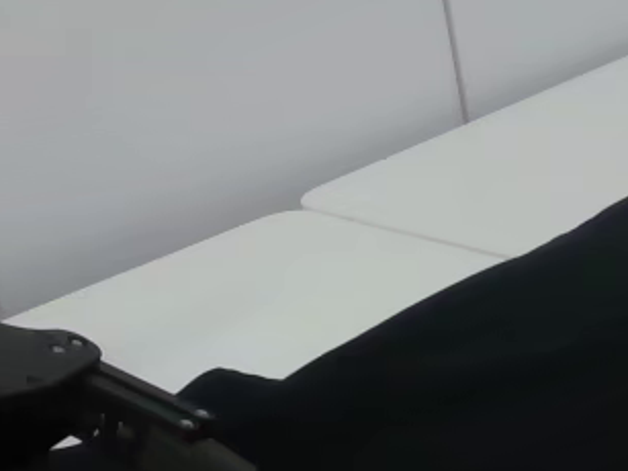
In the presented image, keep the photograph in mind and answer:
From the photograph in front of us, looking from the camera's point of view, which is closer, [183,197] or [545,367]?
[545,367]

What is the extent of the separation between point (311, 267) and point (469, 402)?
9.64 inches

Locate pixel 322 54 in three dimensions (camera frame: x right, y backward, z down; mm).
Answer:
(6, -928, -133)

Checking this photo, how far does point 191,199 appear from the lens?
35.05 inches

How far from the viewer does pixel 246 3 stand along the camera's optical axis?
888mm

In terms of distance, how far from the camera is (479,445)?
1.589ft

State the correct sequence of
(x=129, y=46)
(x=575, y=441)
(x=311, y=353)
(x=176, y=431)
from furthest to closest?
(x=129, y=46)
(x=311, y=353)
(x=575, y=441)
(x=176, y=431)

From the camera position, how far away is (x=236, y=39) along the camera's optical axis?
888 millimetres

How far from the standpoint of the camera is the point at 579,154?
0.839 metres

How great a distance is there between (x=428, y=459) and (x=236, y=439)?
0.093 metres

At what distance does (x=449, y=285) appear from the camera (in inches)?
26.26

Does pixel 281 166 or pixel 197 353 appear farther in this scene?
pixel 281 166

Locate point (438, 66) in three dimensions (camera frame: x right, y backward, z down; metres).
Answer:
(0.097, -0.987, -0.131)

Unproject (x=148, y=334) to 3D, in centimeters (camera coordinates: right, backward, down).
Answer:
(-9.4, -70.0, 5.6)

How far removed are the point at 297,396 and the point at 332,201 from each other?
1.068 ft

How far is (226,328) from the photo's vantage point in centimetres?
68.0

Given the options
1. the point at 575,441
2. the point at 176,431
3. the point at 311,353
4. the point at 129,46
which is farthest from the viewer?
the point at 129,46

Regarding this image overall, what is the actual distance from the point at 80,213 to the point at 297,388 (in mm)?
330

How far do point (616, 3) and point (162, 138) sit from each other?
429 mm

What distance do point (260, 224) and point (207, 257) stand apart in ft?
0.200

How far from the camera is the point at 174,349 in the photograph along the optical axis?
669mm

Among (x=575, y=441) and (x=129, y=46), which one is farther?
(x=129, y=46)

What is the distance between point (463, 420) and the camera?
0.505 meters
